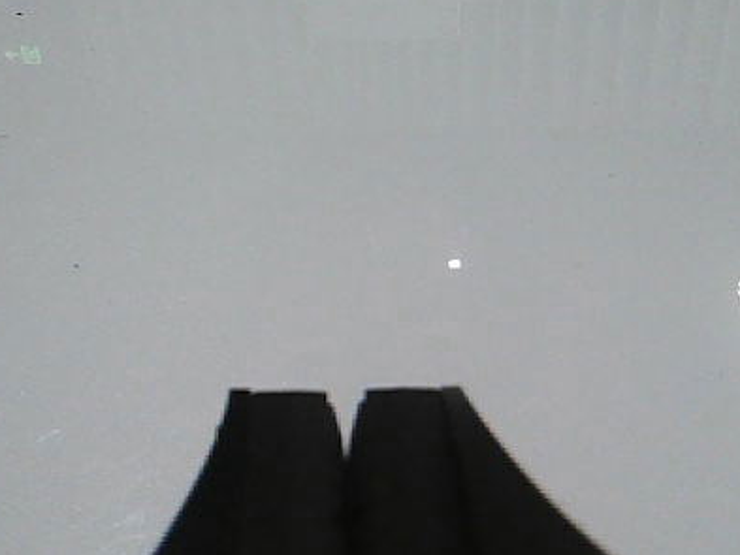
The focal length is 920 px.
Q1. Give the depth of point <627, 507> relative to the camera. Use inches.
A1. 12.3 inches

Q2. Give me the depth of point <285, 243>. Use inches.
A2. 17.4 inches

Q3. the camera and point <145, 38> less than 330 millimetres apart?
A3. nope

